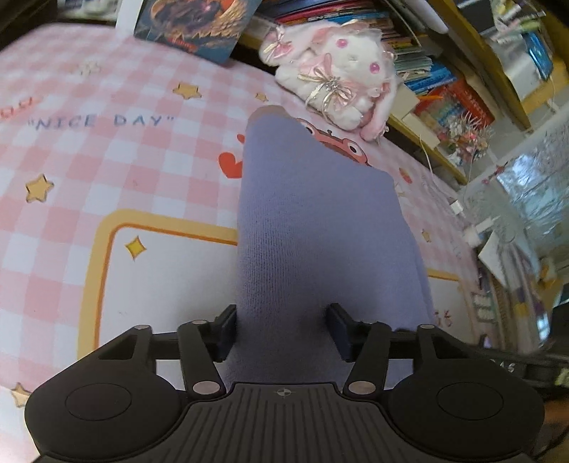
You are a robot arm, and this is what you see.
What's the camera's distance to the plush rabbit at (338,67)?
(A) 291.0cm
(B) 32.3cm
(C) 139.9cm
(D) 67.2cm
B
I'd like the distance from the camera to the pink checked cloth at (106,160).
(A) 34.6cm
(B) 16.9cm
B
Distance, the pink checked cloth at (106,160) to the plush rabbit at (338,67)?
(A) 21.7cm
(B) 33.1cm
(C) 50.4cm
B
